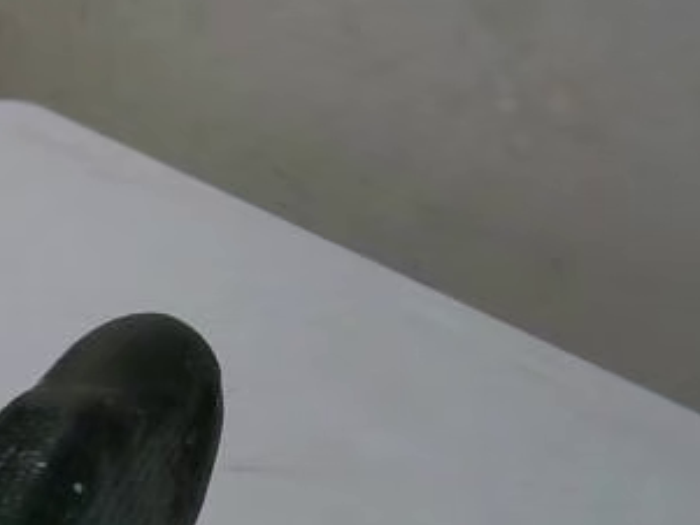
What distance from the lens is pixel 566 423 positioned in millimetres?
400

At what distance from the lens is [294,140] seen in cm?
80.0

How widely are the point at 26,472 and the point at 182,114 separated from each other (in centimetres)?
79.6

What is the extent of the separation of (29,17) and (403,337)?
62.5cm

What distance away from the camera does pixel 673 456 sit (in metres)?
0.39

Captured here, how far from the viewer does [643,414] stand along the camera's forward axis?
42.2cm

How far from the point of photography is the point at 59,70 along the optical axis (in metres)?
0.91

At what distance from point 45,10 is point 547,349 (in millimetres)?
638

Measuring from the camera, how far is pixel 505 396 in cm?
41.7

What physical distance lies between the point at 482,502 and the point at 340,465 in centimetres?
5.3

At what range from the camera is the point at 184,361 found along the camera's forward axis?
0.10 meters

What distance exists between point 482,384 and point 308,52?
1.428 ft

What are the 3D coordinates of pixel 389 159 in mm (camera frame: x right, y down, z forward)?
(33, -84, 768)

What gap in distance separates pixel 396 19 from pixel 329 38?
0.06 metres

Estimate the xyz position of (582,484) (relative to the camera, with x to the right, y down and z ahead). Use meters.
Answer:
(0.090, 0.085, 0.354)

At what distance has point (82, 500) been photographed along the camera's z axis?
0.224 ft

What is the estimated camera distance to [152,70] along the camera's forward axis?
850mm

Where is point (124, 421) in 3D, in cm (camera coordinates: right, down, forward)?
(-1.8, 1.3, 7.8)
